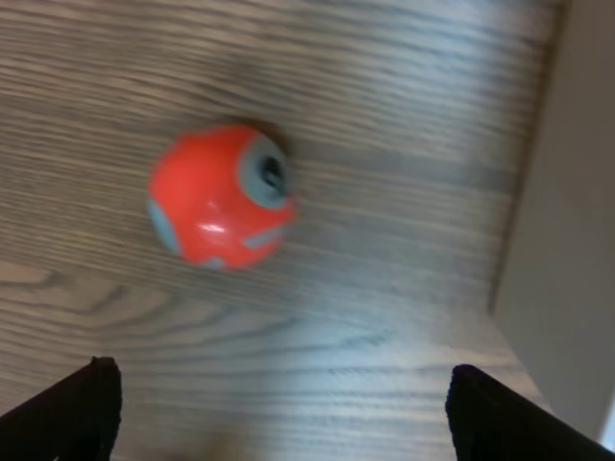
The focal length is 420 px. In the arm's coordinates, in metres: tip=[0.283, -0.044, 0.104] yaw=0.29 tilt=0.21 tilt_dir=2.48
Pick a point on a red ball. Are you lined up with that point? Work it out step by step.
Red ball: pixel (222, 202)
Where the gripper would land: (314, 236)
Offset right in the picture: about -0.029 m
Offset up in the picture: about 0.028 m
Picture right, in the arm's axes = (cos(yaw), sin(yaw)) = (cos(0.29), sin(0.29)) = (0.958, 0.286)
Picture up, in the arm's axes = (-sin(yaw), cos(yaw)) = (-0.286, 0.958)
Move = offset right * picture right + offset up * picture up = -0.029 * (0.958, 0.286) + 0.028 * (-0.286, 0.958) = (-0.036, 0.019) m
New position = tip + move = (0.283, -0.044) + (-0.036, 0.019) = (0.247, -0.025) m
Distance to move = sqrt((-0.036)^2 + 0.019^2) = 0.041 m
Lined up (within 0.02 m)? 0.041 >= 0.02, so no
